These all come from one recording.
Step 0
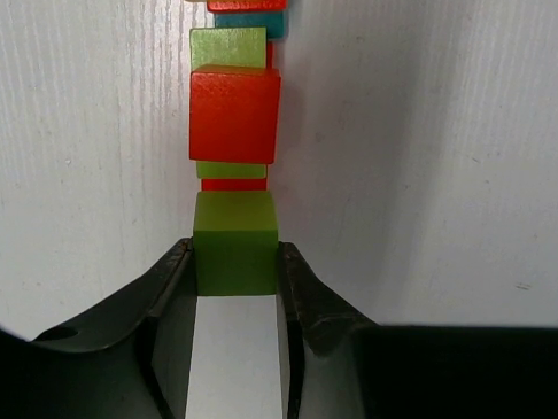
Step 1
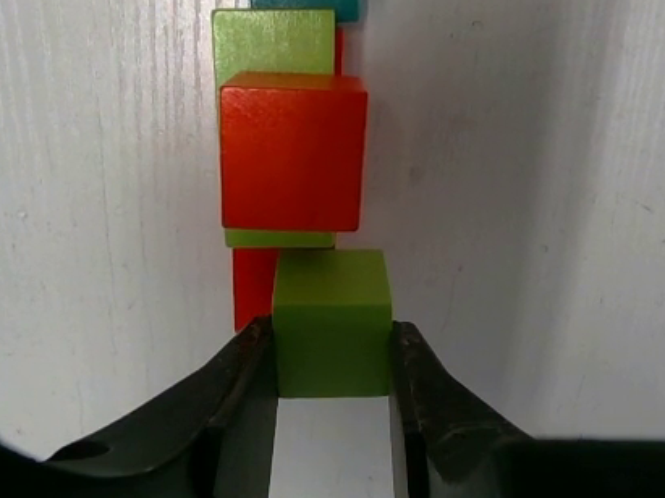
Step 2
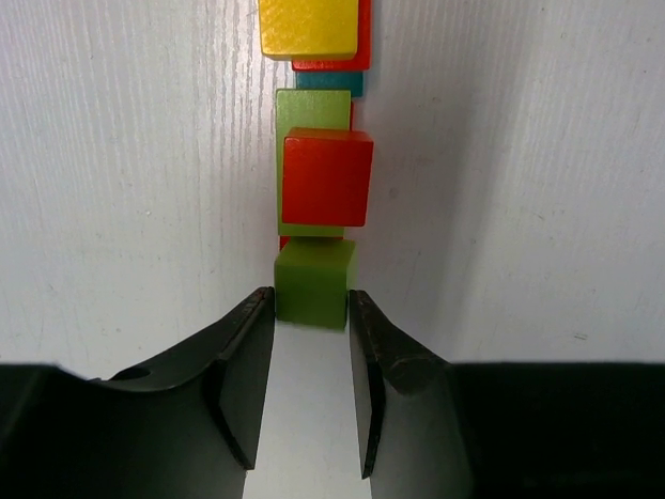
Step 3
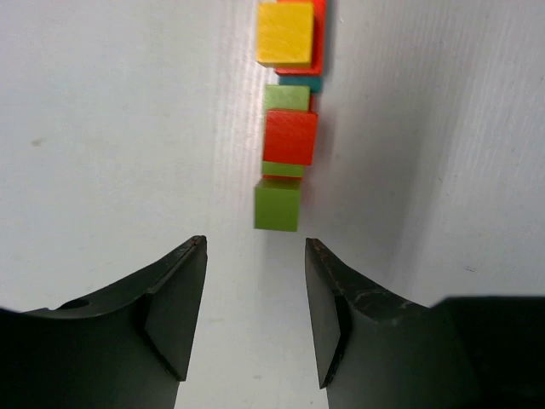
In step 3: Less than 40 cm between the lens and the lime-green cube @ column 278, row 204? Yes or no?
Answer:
yes
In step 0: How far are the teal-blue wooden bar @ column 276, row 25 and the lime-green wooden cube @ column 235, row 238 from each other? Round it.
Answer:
8 cm
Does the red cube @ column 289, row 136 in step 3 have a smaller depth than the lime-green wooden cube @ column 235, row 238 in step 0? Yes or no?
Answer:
no
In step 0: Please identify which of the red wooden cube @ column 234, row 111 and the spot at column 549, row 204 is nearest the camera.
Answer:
the red wooden cube @ column 234, row 111
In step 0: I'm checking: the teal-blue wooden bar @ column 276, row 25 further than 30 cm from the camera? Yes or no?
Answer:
no
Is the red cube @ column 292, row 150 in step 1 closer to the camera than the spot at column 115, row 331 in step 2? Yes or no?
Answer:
yes
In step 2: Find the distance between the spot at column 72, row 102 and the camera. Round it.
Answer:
17 cm
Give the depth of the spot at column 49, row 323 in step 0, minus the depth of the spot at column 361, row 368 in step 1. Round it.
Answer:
8 cm
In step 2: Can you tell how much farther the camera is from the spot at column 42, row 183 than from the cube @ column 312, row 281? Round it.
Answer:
4 cm
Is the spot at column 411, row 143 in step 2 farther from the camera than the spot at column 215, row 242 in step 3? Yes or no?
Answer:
no
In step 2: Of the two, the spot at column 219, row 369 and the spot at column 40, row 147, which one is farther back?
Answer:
the spot at column 40, row 147
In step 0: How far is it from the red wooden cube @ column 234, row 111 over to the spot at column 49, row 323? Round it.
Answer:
17 cm
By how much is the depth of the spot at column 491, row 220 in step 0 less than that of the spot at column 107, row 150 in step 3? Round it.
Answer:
4 cm
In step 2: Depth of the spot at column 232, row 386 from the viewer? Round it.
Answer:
9 cm
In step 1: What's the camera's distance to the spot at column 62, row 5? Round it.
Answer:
16 cm
